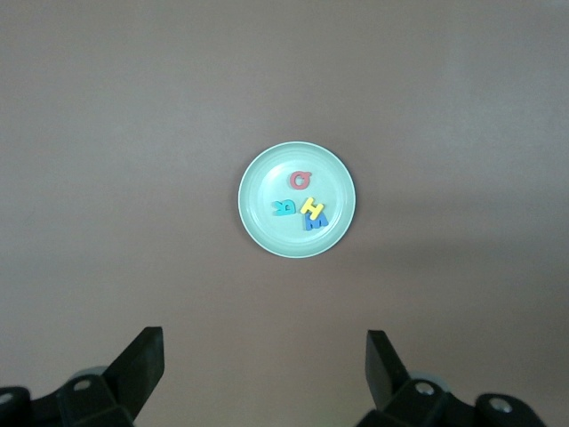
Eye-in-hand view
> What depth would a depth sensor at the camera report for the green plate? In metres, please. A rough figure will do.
0.60 m
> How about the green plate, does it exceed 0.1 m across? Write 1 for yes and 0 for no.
1
